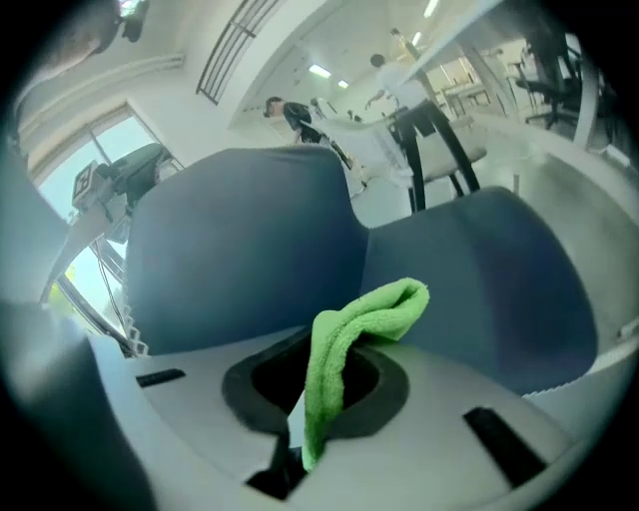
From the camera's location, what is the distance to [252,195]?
251mm

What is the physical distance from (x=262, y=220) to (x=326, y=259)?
144 mm

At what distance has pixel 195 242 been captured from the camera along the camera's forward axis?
19.9 centimetres

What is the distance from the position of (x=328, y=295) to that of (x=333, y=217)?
167 millimetres

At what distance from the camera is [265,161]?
276 mm

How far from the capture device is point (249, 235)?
0.786ft

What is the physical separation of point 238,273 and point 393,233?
0.34 m

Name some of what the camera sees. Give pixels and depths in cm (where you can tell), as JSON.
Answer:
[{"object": "backrest", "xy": [240, 250], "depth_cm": 23.0}, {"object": "cloth", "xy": [348, 335]}]

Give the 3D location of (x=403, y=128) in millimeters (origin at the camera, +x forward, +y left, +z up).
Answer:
(296, -227, 334)

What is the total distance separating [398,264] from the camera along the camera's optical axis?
27.5cm

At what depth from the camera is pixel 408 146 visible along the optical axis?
32.8 centimetres

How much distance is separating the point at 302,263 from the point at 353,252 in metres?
0.12

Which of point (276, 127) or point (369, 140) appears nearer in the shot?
point (369, 140)

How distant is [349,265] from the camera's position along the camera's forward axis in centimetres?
31.5

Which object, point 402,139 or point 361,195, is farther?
point 361,195

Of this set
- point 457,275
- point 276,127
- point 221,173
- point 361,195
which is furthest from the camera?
point 276,127

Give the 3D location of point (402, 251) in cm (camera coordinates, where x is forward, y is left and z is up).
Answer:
(28.8, -17.5, 0.7)

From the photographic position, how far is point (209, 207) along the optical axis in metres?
0.21
